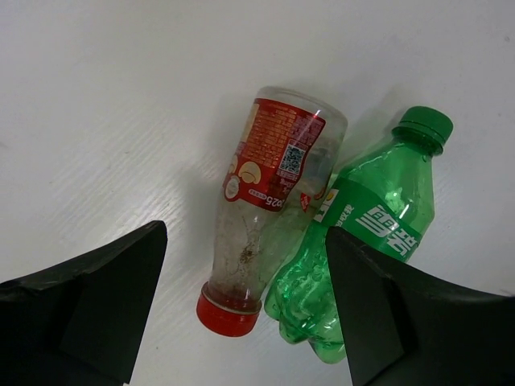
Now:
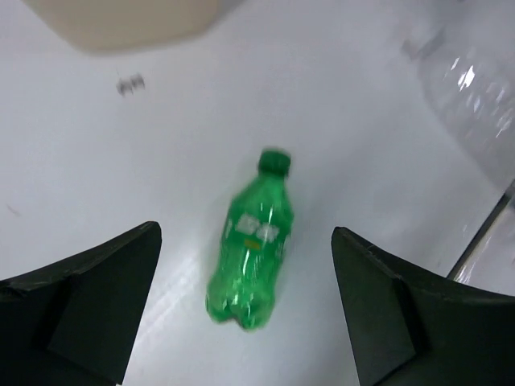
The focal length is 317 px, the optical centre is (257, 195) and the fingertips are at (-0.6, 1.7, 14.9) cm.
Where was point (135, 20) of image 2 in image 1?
out of view
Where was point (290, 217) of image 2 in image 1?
[428, 218]
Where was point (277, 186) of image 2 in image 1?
[420, 165]
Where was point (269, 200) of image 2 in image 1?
[405, 187]
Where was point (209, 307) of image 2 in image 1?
[281, 317]
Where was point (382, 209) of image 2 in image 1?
out of view
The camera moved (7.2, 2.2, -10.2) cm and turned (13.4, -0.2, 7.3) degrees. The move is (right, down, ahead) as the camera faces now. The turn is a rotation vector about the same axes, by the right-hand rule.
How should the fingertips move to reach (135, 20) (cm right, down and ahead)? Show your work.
Same point in image 1: out of view, so can't triangulate
Depth ≈ 30.1 cm
Right of the camera ≈ -11.7 cm
Down from the camera ≈ -16.9 cm
Offset = (right, down, depth) − fingertips = (-11.7, -16.9, 30.1) − (-0.6, 1.7, 14.9) = (-11.1, -18.6, 15.2) cm
Between the fingers? no
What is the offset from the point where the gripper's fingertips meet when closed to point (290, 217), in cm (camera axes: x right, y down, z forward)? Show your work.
Same point in image 1: (428, 218)
Lens distortion: small
Corrected for the turn = (428, 218) rotated by (-13.4, 0.2, -7.3) degrees = (442, 272)
Shift in x = 442 − 290 = 152 px
Pixels from centre = 442 − 257 = 185 px
Depth = (focal length × move right − pixels from centre × move ahead) / shift = (317 × 7.2 − 185 × (-10.2)) / 152 = (2282.4 − (-1887)) / 152 = 4169.4 / 152 = 27.4 cm
Right of the camera = (x − centre x) × depth / focal length = (290 − 257) × 27.4 / 317 = 2.9 cm
Down from the camera = (y − centre y) × depth / focal length = (217 − 195) × 27.4 / 317 = 1.9 cm
Offset = (right, down, depth) − fingertips = (2.9, 1.9, 27.4) − (-0.6, 1.7, 14.9) = (3.5, 0.2, 12.5) cm
Between the fingers? no
